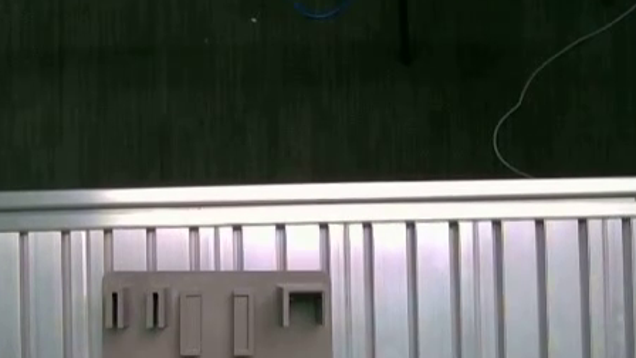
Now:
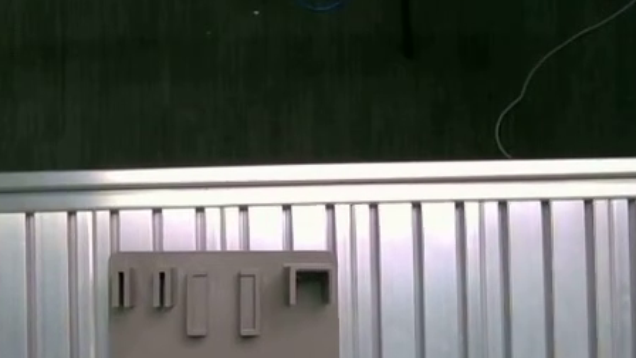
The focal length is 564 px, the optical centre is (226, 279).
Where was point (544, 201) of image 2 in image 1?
[538, 220]
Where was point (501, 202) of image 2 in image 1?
[496, 222]
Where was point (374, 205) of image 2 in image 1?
[368, 224]
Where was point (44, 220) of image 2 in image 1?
[38, 240]
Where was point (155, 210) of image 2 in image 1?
[149, 230]
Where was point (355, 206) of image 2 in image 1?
[349, 226]
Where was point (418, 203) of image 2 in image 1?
[412, 223]
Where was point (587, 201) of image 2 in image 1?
[581, 220]
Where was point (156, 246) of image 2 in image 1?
[150, 266]
